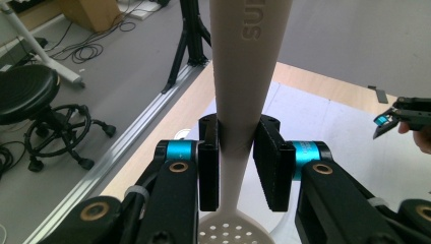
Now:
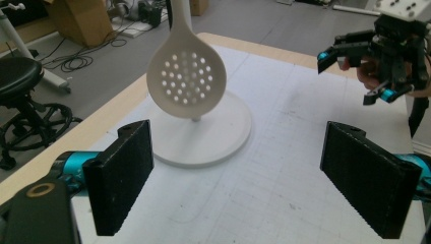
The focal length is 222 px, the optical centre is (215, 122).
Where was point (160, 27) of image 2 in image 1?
[169, 7]
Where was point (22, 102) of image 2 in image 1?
[44, 113]
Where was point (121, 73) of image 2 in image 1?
[133, 64]
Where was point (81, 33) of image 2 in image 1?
[89, 18]
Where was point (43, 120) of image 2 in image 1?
[63, 124]
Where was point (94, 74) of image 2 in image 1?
[105, 65]
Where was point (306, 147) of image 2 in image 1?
hidden
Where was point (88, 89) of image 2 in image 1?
[102, 83]
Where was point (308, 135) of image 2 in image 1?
hidden
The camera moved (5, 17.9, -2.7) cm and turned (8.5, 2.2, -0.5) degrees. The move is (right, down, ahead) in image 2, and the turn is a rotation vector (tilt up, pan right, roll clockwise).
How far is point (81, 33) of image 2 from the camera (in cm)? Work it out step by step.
Same point in image 1: (89, 18)
Lens distortion: small
Corrected for the turn = (89, 18) rotated by (-8.5, -2.2, 0.5) degrees = (86, 53)
Shift in y = 53 − 33 = 20 px
Pixels from centre = 53 − 122 = -69 px
Depth = (focal length × move down − pixels from centre × move ahead) ÷ shift = (222 × 17.9 − (-69) × (-2.7)) ÷ 20 = (3973.8 − 186.3) ÷ 20 = 3787.5 ÷ 20 = 189.4 cm
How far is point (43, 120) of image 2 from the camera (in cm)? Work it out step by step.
Same point in image 1: (63, 124)
Lens distortion: small
Corrected for the turn = (63, 124) rotated by (-8.5, -2.2, 0.5) degrees = (48, 156)
Shift in y = 156 − 120 = 36 px
Pixels from centre = 156 − 122 = 34 px
Depth = (focal length × move down − pixels from centre × move ahead) ÷ shift = (222 × 17.9 − 34 × (-2.7)) ÷ 36 = (3973.8 − (-91.8)) ÷ 36 = 4065.6 ÷ 36 = 112.9 cm
